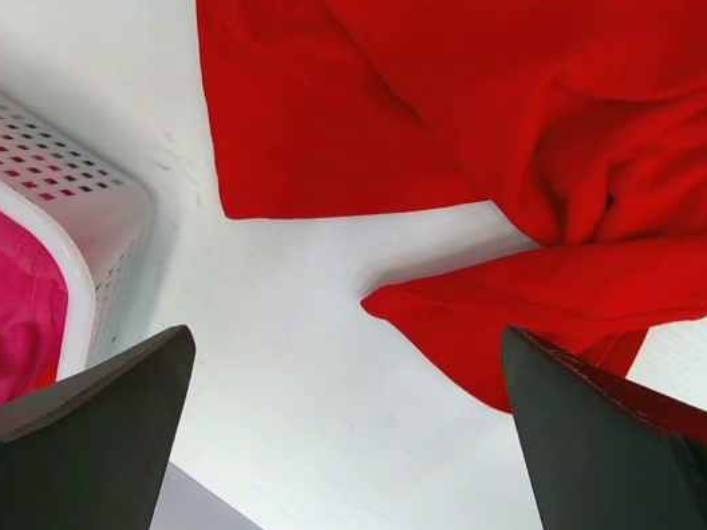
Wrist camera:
Q: Report the depth value at the spot at pixel column 575, row 297.
A: about 9.4 inches
Q: Depth estimate for the spot at pixel column 676, row 367, please.
A: about 10.4 inches
Q: What's the z-distance of the spot at pixel column 138, row 158 from the camera?
A: about 12.5 inches
Q: Camera-to-spot at pixel column 125, row 473 range?
A: about 4.2 inches
Q: Could you estimate how far the spot at pixel column 684, row 47 is from the camera?
A: about 7.6 inches
Q: how about the spot at pixel column 184, row 101, is it farther than 5.6 inches from the camera
A: yes
